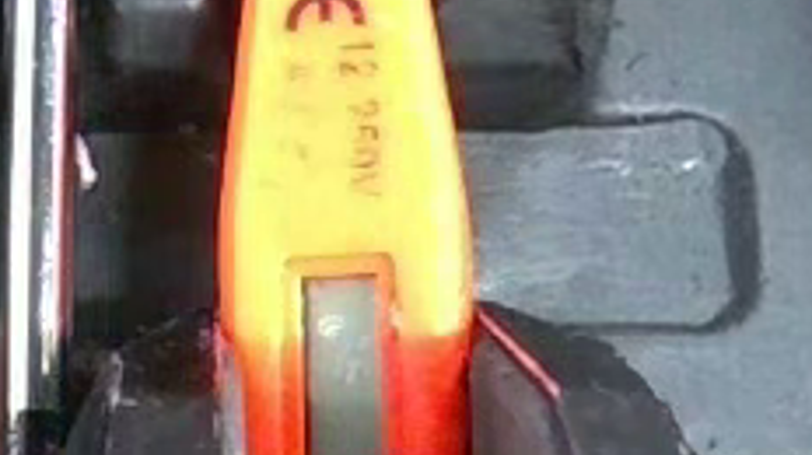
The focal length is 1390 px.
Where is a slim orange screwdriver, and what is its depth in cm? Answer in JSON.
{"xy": [320, 243], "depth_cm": 8.9}
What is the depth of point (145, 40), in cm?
10.3
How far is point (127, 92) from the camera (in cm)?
10.7
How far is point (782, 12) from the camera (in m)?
0.12
